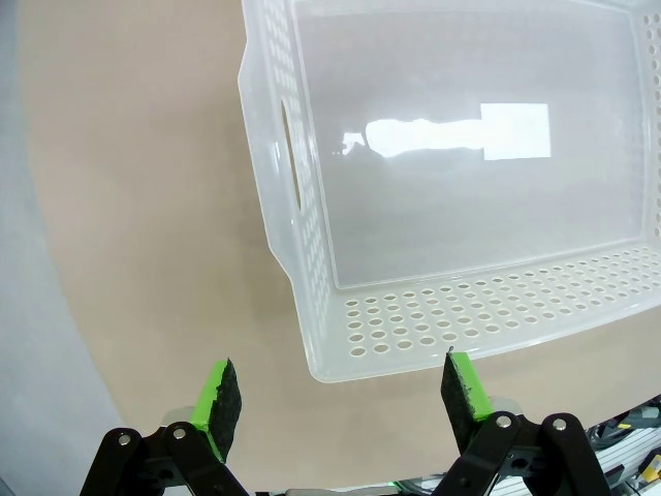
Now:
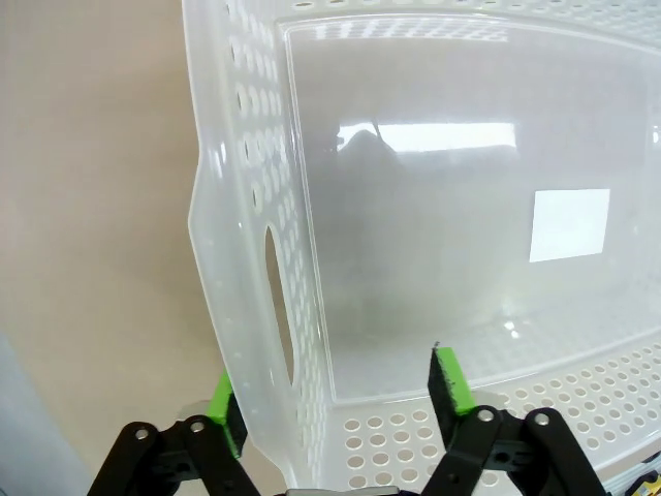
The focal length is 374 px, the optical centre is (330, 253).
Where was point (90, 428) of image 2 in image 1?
[121, 343]
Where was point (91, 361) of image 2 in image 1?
[131, 266]
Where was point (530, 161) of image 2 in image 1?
[474, 82]
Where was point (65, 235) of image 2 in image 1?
[123, 153]
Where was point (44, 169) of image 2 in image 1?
[110, 104]
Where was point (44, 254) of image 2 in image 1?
[102, 173]
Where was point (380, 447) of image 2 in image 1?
[375, 316]
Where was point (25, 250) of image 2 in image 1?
[84, 172]
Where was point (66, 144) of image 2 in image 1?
[131, 83]
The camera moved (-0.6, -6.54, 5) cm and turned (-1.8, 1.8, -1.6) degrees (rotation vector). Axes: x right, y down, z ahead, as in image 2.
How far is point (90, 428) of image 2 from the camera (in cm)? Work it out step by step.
In image 1: (121, 343)
Lens distortion: too large to triangulate
Estimated depth ≈ 20.6 cm
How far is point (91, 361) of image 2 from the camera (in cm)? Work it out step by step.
In image 1: (131, 266)
Lens distortion: too large to triangulate
Estimated depth ≈ 18.3 cm
